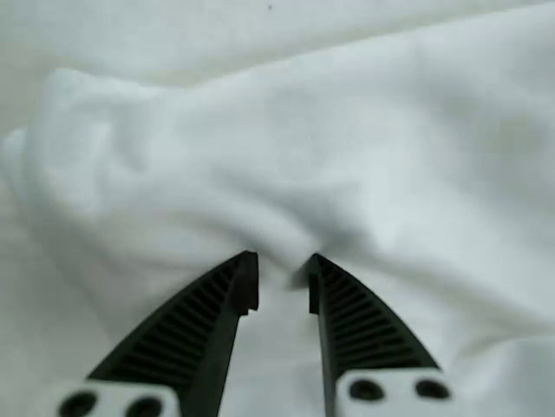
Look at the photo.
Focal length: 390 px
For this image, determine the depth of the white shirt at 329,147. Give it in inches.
5

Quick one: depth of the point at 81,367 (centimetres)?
14

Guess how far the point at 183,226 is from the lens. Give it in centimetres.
12

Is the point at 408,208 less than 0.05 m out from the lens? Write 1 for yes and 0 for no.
0

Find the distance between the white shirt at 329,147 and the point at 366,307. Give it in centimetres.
5

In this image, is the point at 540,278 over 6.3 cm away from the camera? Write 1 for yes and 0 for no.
1

